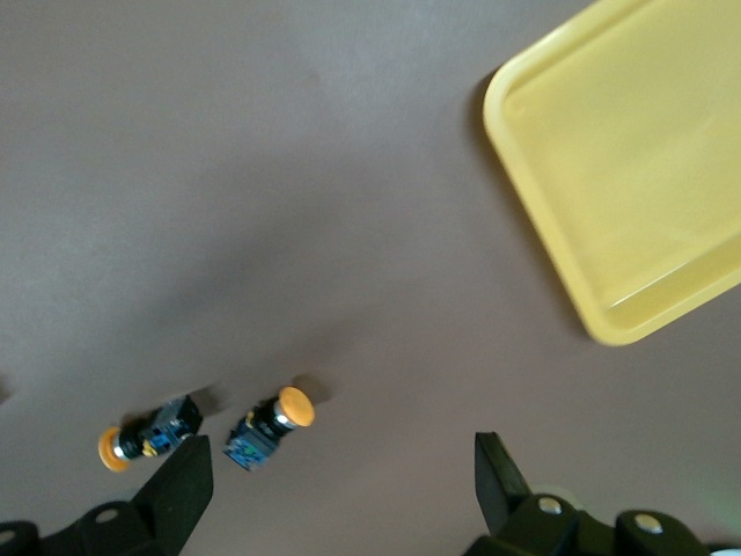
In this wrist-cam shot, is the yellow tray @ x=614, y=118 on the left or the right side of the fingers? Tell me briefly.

Right for the yellow tray.

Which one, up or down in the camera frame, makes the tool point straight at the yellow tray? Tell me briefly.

Needs to go up.

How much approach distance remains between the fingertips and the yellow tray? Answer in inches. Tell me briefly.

Around 8 inches forward.

